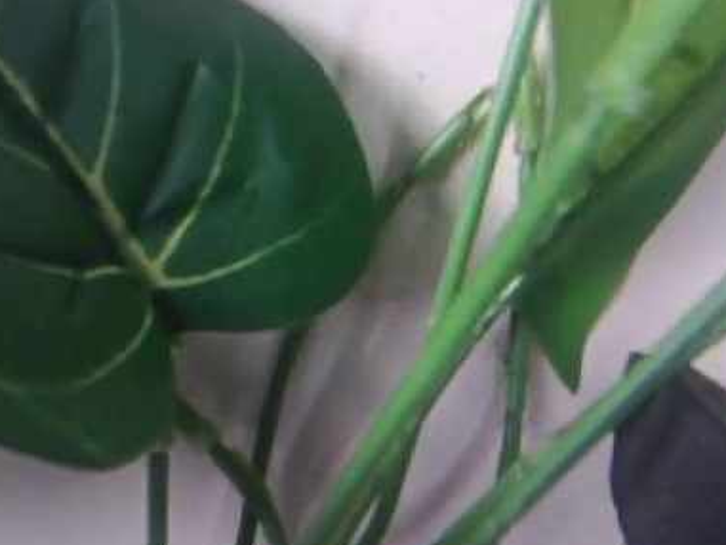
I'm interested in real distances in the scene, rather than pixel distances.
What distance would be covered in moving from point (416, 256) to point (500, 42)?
3.8cm

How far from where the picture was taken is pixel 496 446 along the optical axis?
0.558 feet

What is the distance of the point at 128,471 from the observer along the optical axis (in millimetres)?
167

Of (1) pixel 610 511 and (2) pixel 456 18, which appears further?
(1) pixel 610 511

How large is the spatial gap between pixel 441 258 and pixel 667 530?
0.194 feet

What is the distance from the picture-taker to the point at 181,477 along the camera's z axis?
16.9 cm

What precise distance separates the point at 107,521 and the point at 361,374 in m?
0.053

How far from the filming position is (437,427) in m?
0.169

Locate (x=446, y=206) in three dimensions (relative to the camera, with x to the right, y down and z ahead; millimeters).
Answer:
(14, -11, 156)

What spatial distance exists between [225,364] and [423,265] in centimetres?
3.8

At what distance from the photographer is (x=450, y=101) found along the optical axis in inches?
6.00

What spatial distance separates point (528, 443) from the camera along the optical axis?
0.170 metres

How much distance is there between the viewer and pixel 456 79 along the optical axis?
151mm

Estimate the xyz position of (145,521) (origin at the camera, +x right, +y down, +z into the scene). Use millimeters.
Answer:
(-39, 44, 171)

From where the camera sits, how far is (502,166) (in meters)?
0.154

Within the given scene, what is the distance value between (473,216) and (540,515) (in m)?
0.057

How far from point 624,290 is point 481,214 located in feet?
0.093

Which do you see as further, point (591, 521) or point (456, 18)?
point (591, 521)

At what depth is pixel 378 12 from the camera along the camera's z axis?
0.147 metres

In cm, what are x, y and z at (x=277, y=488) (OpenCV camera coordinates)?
(-1.5, 3.8, 17.0)
